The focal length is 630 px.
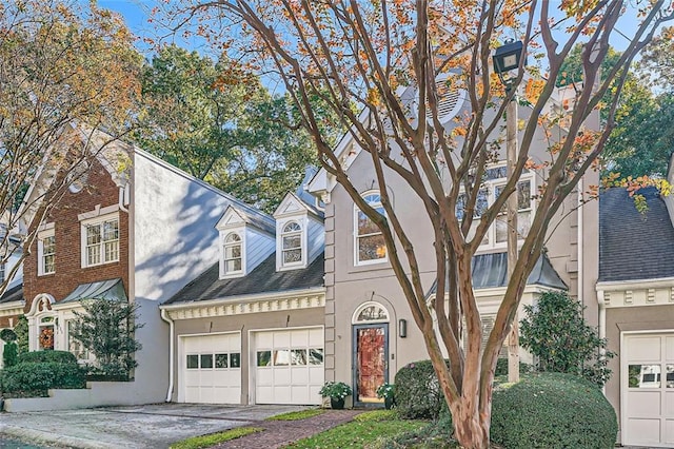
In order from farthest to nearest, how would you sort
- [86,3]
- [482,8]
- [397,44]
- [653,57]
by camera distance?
1. [653,57]
2. [86,3]
3. [397,44]
4. [482,8]

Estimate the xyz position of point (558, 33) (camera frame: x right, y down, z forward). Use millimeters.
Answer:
(2974, -2564, 8500)

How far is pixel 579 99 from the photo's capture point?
6.57 m

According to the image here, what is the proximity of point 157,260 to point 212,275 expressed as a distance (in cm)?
184

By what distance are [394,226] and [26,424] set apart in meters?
10.9

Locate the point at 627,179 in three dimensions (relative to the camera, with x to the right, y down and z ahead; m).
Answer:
(4.10, -0.63, 8.96)

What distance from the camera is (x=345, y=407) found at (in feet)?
49.4

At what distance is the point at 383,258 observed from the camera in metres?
15.1

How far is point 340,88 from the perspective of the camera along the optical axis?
709 cm

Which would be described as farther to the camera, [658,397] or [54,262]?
[54,262]

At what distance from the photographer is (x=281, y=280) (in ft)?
58.0

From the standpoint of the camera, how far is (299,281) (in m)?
17.1

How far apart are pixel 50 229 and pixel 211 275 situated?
615 centimetres

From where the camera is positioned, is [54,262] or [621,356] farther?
[54,262]

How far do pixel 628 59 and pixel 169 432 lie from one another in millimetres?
10366

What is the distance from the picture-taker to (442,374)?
21.3ft

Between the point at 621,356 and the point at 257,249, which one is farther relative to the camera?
the point at 257,249

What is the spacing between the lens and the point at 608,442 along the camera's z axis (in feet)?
24.4

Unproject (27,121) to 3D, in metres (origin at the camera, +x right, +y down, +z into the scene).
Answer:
(-5.58, -1.85, 11.45)

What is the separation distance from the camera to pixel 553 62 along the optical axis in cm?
655

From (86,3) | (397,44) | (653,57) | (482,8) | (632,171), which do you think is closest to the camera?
(482,8)

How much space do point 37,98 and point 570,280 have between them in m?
10.6

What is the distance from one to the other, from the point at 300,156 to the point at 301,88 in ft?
68.5
